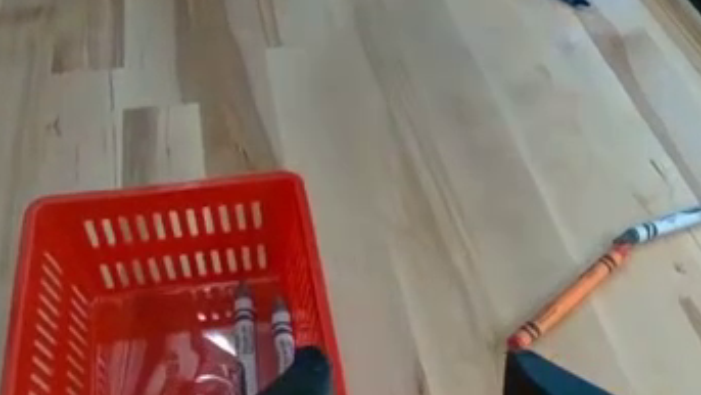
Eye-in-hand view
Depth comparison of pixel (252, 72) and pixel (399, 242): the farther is pixel (252, 72).
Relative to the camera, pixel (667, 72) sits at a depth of 17.5 in.
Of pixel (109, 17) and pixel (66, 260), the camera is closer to pixel (66, 260).
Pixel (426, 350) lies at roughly 11.7 in from the camera.
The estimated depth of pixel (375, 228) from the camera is 13.6 in.
